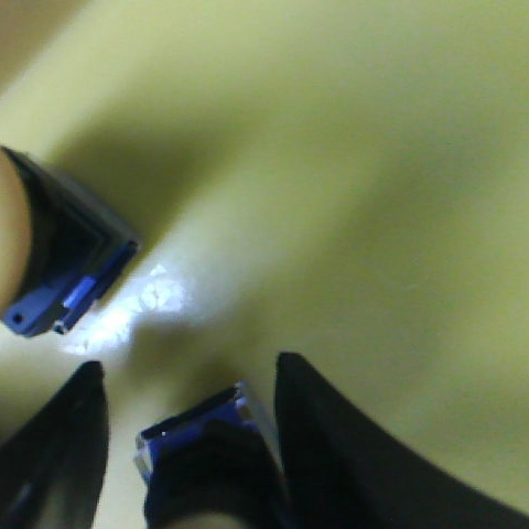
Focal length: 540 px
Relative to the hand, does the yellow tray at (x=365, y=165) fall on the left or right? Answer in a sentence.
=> To grasp the yellow tray at (x=365, y=165), the jaws have to slide right.
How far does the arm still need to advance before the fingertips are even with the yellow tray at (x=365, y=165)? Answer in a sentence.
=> The axial distance from the jaws to the yellow tray at (x=365, y=165) is 44 mm.
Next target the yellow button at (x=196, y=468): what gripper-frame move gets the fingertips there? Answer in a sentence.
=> From the current fingertip position, the yellow button at (x=196, y=468) is reached by moving 1 mm left, 9 mm down and 10 mm back.
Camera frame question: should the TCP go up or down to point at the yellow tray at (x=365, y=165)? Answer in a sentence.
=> Judging by the wrist camera, the tool tip reaches alignment with the yellow tray at (x=365, y=165) by moving up.
